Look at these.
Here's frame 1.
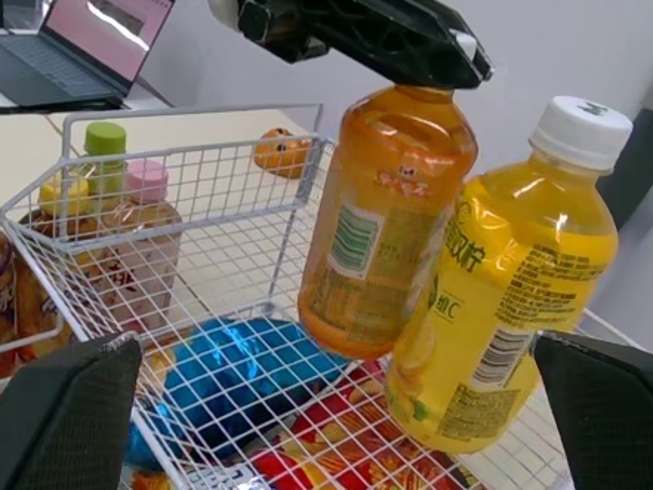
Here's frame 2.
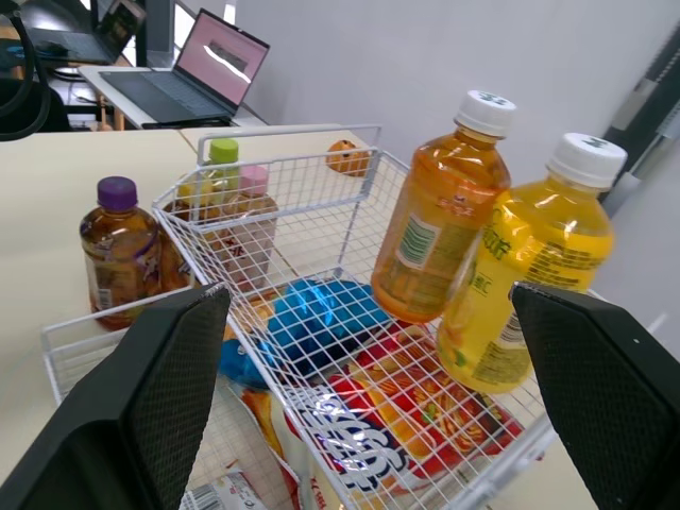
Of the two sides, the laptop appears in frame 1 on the left.
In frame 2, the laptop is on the left.
